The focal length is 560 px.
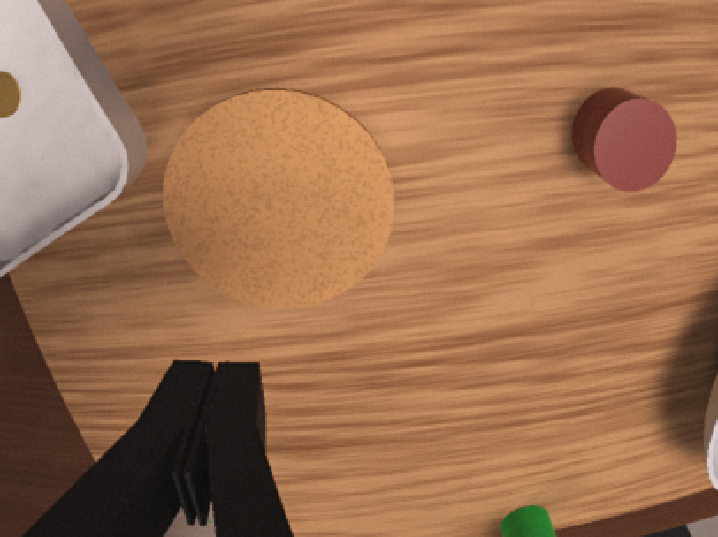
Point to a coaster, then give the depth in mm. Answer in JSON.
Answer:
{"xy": [278, 198], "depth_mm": 204}

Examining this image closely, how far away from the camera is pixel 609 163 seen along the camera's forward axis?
0.181 metres

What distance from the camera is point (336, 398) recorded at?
25.4cm

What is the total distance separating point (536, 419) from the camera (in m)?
0.264

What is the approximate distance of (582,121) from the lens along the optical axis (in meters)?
0.188

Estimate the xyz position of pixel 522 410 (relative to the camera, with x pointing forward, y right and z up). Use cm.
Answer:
(26.1, 8.0, -7.0)

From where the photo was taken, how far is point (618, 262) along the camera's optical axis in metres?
0.224

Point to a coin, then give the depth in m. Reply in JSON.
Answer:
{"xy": [0, 94], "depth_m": 0.180}

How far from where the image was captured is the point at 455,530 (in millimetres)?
306

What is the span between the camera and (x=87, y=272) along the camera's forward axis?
22.2 cm

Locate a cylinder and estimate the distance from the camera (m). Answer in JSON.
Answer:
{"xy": [625, 138], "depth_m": 0.177}

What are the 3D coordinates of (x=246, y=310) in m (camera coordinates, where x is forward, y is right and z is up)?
(0.231, -0.047, -0.018)

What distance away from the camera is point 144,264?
0.221 metres
